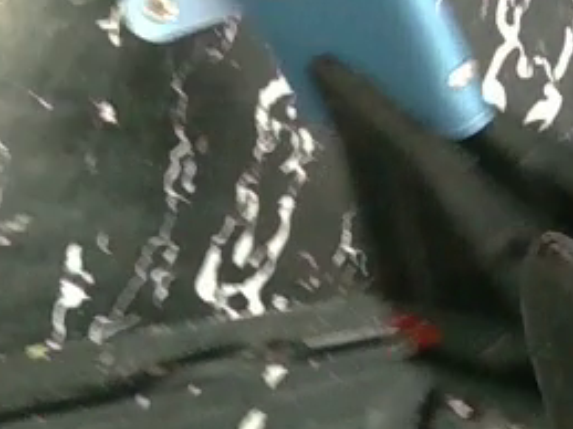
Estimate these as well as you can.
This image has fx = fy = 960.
> At what distance from the camera does the spot at [240, 178] appear? Round it. Use a full sentence.
Judging by eye, the spot at [240, 178] is 0.39 m from the camera.
> how much farther is the spot at [253, 127] compared to the spot at [417, 255]
Round it. Use a full sentence.
The spot at [253, 127] is more remote from the camera than the spot at [417, 255] by 0.10 m.
> Which one is closer to the lens, the spot at [496, 242] or the spot at [80, 23], in this image? Use a full sentence.
Between the spot at [496, 242] and the spot at [80, 23], the one more in the foreground is the spot at [496, 242].
> Say how far the spot at [496, 242] is from the spot at [240, 178]. Round it. Use a full sentence.
In the real scene, the spot at [496, 242] and the spot at [240, 178] are separated by 0.15 m, point to point.
> How far apart, point to point, are the spot at [417, 255] and the spot at [80, 23]? Round it. Use a full sentence.
Taking depth into account, the spot at [417, 255] and the spot at [80, 23] are 0.13 m apart.
> Distance, the spot at [253, 127] to the spot at [436, 310]? Round it. Use a full sentence.
A string stretched from the spot at [253, 127] to the spot at [436, 310] would measure 0.13 m.
